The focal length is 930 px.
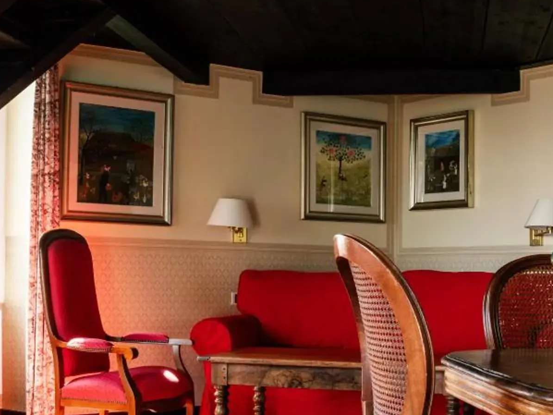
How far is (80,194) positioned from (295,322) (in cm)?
156

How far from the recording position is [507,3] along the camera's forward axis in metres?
5.09

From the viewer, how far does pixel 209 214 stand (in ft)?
20.8

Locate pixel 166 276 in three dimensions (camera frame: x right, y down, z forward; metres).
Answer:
(-0.72, 0.46, 6.12)

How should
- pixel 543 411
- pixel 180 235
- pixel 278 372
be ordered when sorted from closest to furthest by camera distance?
pixel 543 411, pixel 278 372, pixel 180 235

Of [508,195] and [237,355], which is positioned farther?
[508,195]

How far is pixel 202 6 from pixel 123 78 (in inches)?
40.7

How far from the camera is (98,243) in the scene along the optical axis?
590 cm

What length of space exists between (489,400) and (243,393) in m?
3.83

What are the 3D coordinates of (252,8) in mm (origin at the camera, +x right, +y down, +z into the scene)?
(-127, -1100, 5273)

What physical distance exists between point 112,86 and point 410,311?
179 inches

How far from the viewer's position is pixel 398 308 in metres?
1.81

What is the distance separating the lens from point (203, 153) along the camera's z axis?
6.33 metres

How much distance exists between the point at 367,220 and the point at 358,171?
14.6 inches

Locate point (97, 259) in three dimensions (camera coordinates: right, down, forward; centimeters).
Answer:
(-112, 33, 589)

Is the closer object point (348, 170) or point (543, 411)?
point (543, 411)

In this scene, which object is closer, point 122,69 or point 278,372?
point 278,372

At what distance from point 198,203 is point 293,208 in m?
0.73

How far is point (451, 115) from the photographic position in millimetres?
6674

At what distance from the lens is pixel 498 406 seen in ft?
5.94

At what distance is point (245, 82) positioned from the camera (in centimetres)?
654

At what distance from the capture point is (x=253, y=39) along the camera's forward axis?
5.92 m

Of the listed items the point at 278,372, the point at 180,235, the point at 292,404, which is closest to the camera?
the point at 278,372
